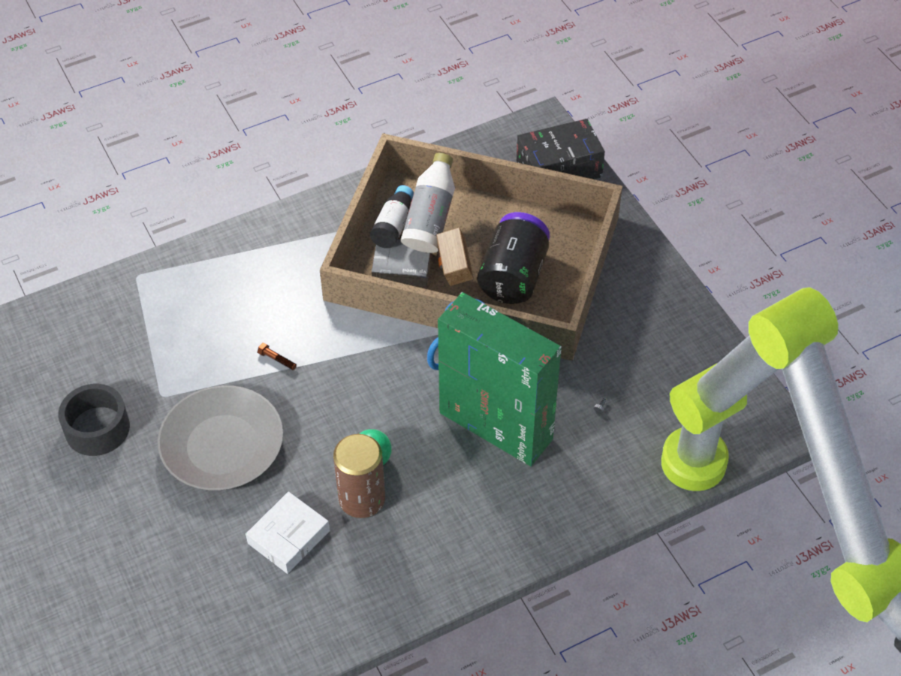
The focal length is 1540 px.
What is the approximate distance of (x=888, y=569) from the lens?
178.5 centimetres

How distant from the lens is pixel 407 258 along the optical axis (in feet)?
7.899

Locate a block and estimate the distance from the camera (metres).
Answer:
(454, 256), 2.337 metres

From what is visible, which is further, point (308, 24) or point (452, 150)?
point (308, 24)

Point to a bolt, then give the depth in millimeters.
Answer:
[275,356], 2315 millimeters

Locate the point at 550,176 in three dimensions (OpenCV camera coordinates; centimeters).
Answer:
(15.9, -25.6, 245.3)

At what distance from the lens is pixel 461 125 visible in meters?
3.560

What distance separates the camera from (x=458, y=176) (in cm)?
251.7

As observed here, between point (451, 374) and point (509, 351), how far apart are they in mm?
142

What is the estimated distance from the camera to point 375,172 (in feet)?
8.126

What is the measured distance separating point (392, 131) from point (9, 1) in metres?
1.061

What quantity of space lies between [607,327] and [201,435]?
63.4 cm

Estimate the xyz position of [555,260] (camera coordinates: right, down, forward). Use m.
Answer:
(0.167, -0.123, 2.439)

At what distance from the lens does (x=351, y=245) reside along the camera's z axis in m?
2.443

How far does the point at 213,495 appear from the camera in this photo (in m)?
2.187

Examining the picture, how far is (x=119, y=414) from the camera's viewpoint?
2.213m

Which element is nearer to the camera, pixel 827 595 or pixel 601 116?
pixel 827 595

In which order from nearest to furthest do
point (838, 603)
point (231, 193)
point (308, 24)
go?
point (838, 603) < point (231, 193) < point (308, 24)

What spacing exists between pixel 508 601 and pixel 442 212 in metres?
0.624
